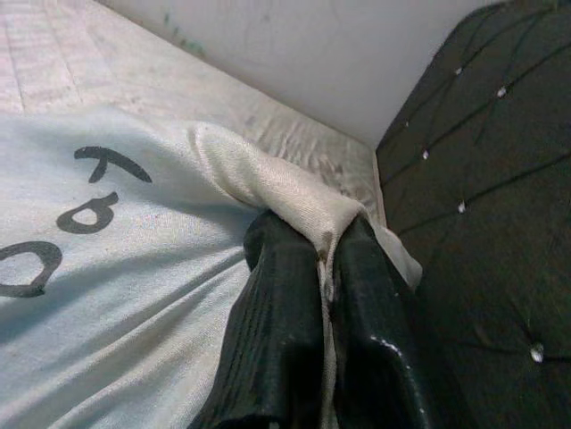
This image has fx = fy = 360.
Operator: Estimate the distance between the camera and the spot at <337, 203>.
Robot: 85mm
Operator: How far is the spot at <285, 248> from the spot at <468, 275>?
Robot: 513mm
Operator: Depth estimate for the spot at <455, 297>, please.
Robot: 516mm
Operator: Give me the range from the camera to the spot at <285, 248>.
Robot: 73mm
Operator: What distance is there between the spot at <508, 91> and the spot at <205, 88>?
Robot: 725mm
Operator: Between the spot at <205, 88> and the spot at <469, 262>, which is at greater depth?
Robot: the spot at <205, 88>
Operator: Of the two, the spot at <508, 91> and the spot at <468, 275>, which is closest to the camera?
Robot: the spot at <468, 275>
